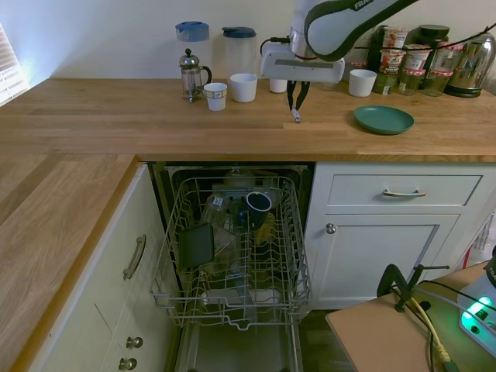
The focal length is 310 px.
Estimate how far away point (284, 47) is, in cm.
71.5
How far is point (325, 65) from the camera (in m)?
0.73
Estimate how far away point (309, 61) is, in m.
0.71
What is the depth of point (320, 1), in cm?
59.8
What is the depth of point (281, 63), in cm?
73.4
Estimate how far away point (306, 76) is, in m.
0.76
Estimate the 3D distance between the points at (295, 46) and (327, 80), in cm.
13.1
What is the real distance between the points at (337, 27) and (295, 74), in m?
0.24
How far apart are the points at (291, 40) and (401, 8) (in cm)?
26.7
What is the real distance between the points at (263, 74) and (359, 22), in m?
0.29
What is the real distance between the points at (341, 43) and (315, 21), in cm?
6.0
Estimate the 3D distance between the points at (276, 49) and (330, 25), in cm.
20.9
